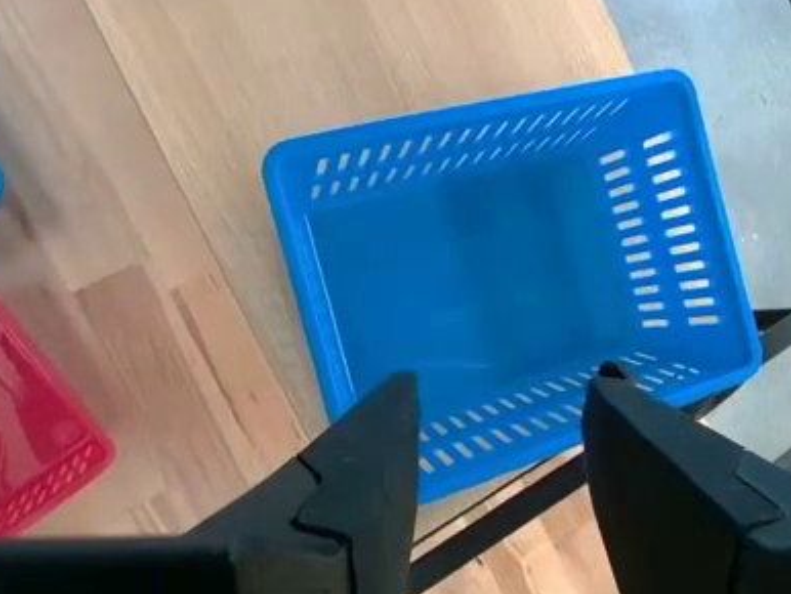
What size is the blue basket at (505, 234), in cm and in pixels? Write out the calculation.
True size ≈ 11.4 cm
Opposite edges: (471, 104), (560, 449)
Size in pixels = sqrt((560 - 471)^2 + (449 - 104)^2) = 356 px
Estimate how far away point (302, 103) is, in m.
0.248
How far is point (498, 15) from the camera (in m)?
0.275
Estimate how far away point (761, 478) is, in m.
0.069
